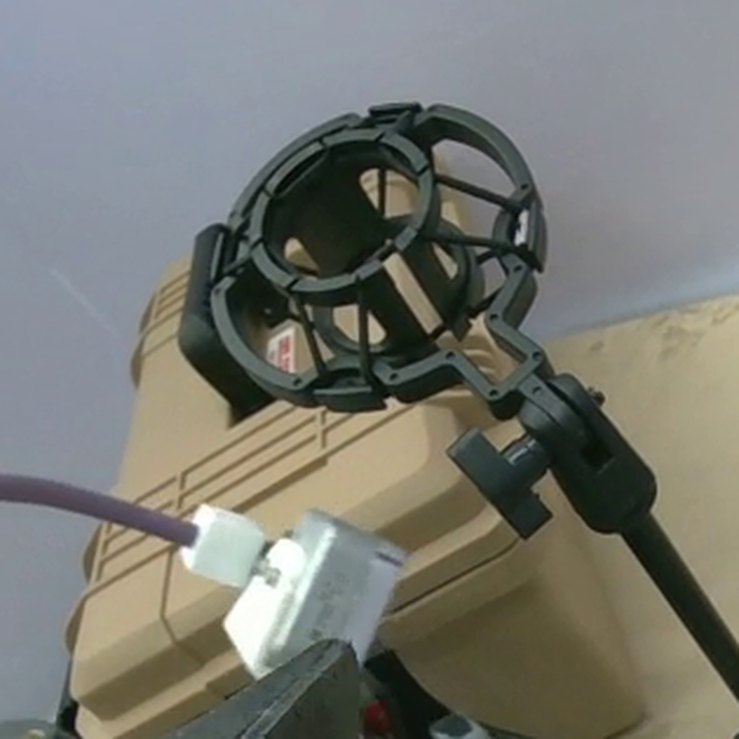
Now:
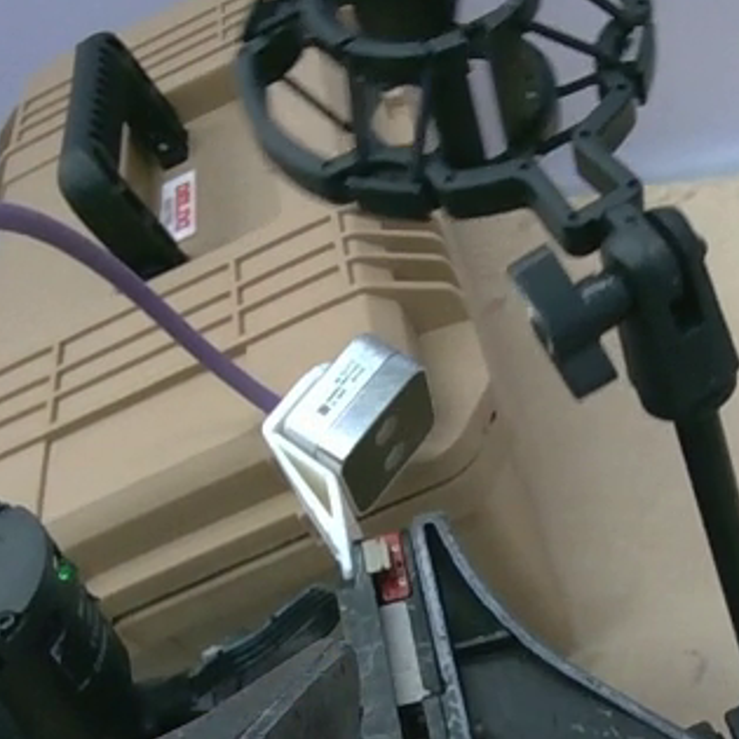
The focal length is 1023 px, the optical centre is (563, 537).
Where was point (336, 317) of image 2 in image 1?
[398, 429]
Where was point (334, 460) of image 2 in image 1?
moved
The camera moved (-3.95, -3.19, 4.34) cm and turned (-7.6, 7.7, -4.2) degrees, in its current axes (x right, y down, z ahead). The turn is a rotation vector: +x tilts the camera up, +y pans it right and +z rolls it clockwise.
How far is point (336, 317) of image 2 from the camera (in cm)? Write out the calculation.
In image 1: (398, 429)
Lens distortion: small
Corrected for the turn = (398, 429) rotated by (7.6, -7.7, 4.2) degrees = (261, 265)
Shift in x = 261 - 336 = -75 px
Pixels from centre = 261 - 563 = -302 px
Depth = (focal length · move right - pixels from centre · move ahead) / shift = (1023 · (-3.95) - (-302) · 4.34) / (-75) = (-4040.85 - (-1310.68)) / (-75) = -2730.17 / (-75) = 36.4 cm
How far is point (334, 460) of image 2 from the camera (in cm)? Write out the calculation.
In image 1: it moved, so can't triangulate
Depth by eye ≈ 29.0 cm
